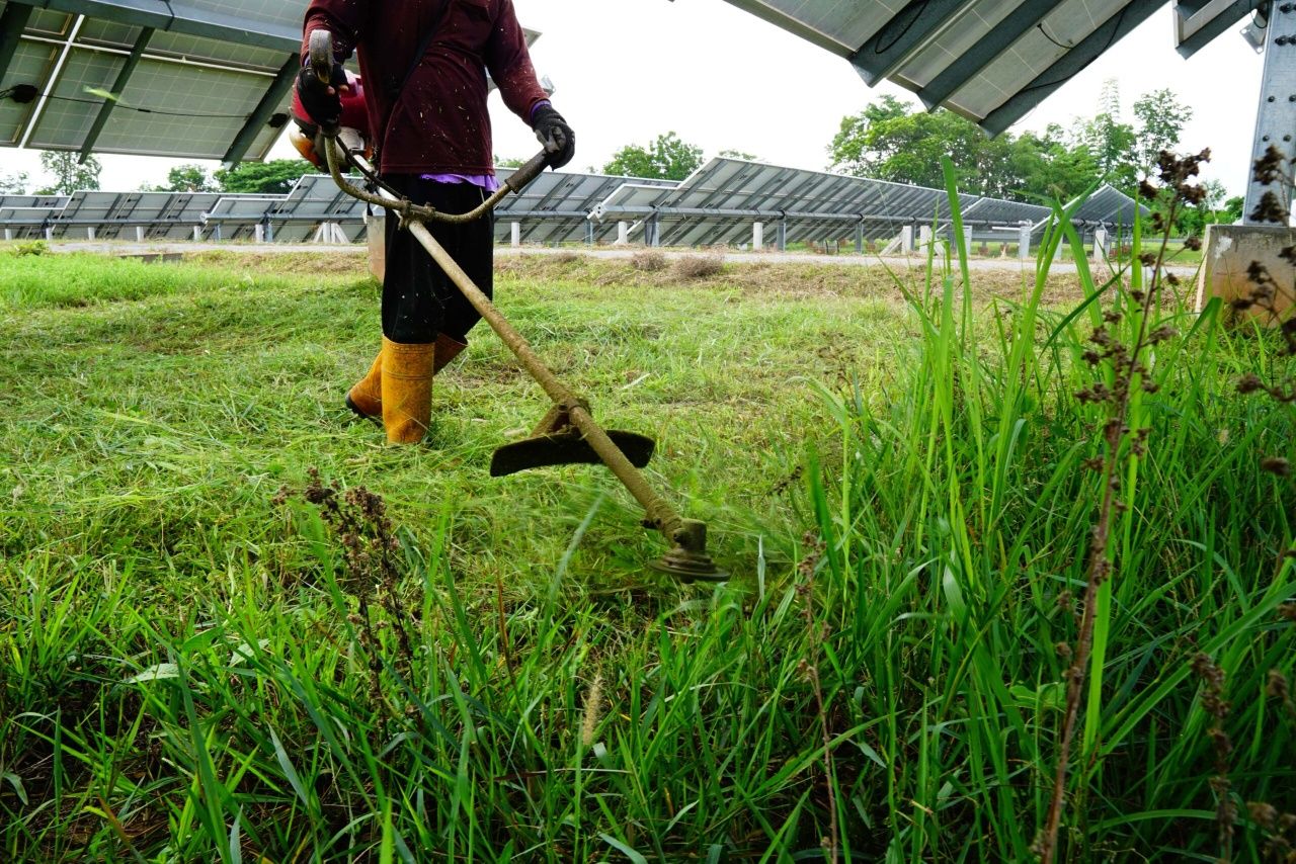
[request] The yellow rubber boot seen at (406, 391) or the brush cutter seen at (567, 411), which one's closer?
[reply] The brush cutter
